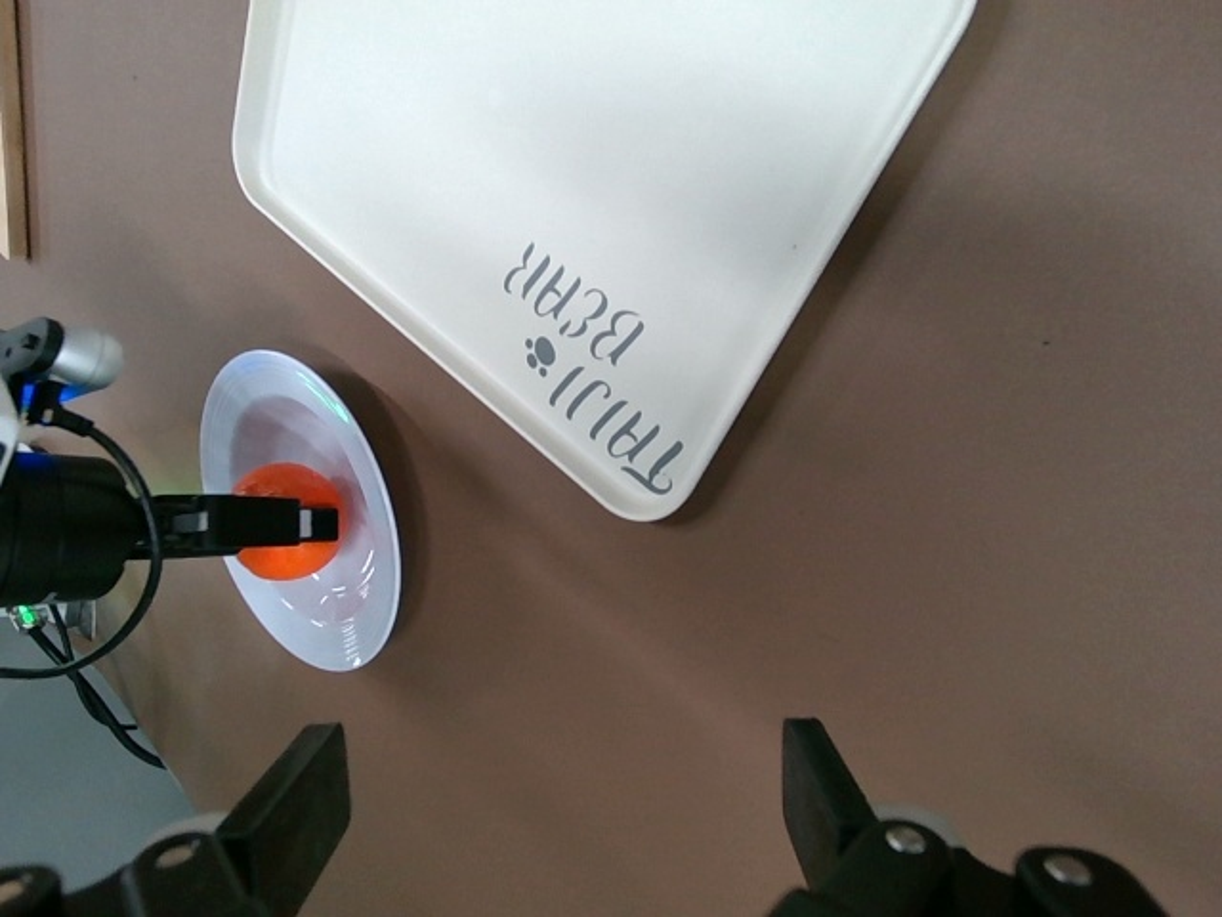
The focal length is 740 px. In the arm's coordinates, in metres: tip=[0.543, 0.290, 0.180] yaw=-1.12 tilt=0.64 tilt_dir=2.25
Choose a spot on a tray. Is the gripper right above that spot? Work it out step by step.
Tray: pixel (596, 199)
Where the gripper would land: (840, 516)
Gap right in the picture ≈ -0.119 m
Gap up in the picture ≈ 0.131 m
Picture right, in the arm's axes = (cos(yaw), sin(yaw)) = (cos(-1.12), sin(-1.12)) = (0.436, -0.900)
Picture up, in the arm's axes = (-sin(yaw), cos(yaw)) = (0.900, 0.436)
Move = gap right · picture right + gap up · picture up = -0.119 · (0.436, -0.900) + 0.131 · (0.900, 0.436) = (0.066, 0.164) m
New position = tip + move = (0.543, 0.290) + (0.066, 0.164) = (0.609, 0.454) m
Distance to move = √(0.066² + 0.164²) = 0.177 m
Lined up (within 0.02 m)? 0.177 ≥ 0.02, so no
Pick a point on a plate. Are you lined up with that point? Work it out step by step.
Plate: pixel (270, 409)
Where the gripper would land: (840, 516)
Gap right in the picture ≈ -0.372 m
Gap up in the picture ≈ 0.014 m
Picture right, in the arm's axes = (cos(yaw), sin(yaw)) = (cos(-1.12), sin(-1.12)) = (0.436, -0.900)
Picture up, in the arm's axes = (-sin(yaw), cos(yaw)) = (0.900, 0.436)
Move = gap right · picture right + gap up · picture up = -0.372 · (0.436, -0.900) + 0.014 · (0.900, 0.436) = (-0.150, 0.341) m
New position = tip + move = (0.543, 0.290) + (-0.150, 0.341) = (0.393, 0.631) m
Distance to move = √((-0.150)² + 0.341²) = 0.373 m
Lined up (within 0.02 m)? 0.373 ≥ 0.02, so no
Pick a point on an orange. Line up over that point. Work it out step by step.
Orange: pixel (281, 478)
Where the gripper would land: (840, 516)
Gap right in the picture ≈ -0.337 m
Gap up in the picture ≈ -0.024 m (measured parallel to the ground, though from here the point appears above the landing spot)
Picture right, in the arm's axes = (cos(yaw), sin(yaw)) = (cos(-1.12), sin(-1.12)) = (0.436, -0.900)
Picture up, in the arm's axes = (-sin(yaw), cos(yaw)) = (0.900, 0.436)
Move = gap right · picture right + gap up · picture up = -0.337 · (0.436, -0.900) + (-0.024) · (0.900, 0.436) = (-0.169, 0.293) m
New position = tip + move = (0.543, 0.290) + (-0.169, 0.293) = (0.374, 0.583) m
Distance to move = √((-0.169)² + 0.293²) = 0.338 m
Lined up to begin with (within 0.02 m)? 0.338 ≥ 0.02, so no
